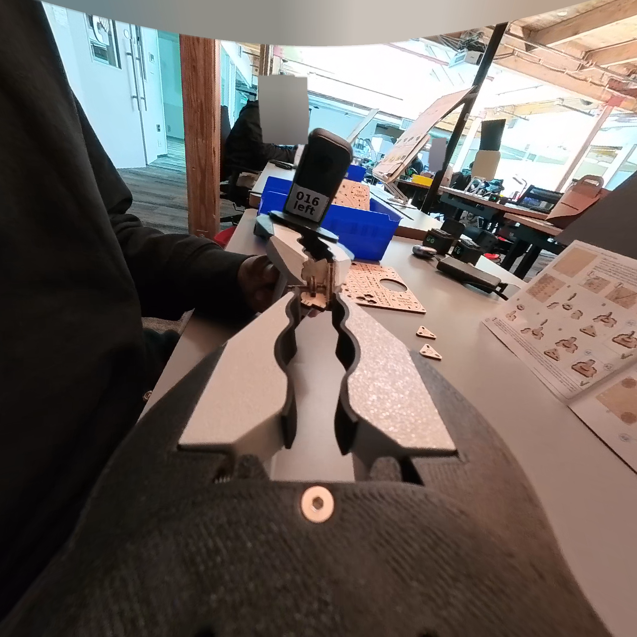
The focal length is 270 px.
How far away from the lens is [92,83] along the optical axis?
3.129 metres

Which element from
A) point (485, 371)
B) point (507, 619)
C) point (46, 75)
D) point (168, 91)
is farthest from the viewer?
point (168, 91)

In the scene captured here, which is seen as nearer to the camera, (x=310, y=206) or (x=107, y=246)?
(x=107, y=246)

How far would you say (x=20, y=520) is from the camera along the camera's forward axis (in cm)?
14.6

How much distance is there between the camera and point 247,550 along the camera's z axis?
44mm

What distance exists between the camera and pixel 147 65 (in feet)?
13.144

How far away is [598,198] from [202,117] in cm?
245.5

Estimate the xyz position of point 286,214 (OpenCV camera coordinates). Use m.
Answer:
(-0.032, -0.105, 0.272)

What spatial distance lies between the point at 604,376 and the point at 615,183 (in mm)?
7092

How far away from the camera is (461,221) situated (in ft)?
10.904

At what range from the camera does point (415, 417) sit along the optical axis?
70mm

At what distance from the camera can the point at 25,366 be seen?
0.539ft

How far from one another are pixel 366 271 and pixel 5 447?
50.1cm

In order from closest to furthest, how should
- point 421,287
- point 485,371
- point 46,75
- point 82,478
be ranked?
point 82,478
point 46,75
point 485,371
point 421,287

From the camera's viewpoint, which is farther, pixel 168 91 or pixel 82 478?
pixel 168 91

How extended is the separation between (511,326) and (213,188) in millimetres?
1896

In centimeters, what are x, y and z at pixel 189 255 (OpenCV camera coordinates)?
(-15.4, -7.5, 32.1)

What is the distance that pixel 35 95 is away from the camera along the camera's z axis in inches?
7.01

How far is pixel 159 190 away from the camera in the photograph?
333.3 cm

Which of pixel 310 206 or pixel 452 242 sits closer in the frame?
pixel 310 206

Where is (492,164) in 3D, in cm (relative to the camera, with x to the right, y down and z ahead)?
(153.8, -135.9, 237.4)

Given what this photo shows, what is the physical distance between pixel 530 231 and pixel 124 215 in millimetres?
2525

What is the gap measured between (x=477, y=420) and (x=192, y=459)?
70 mm
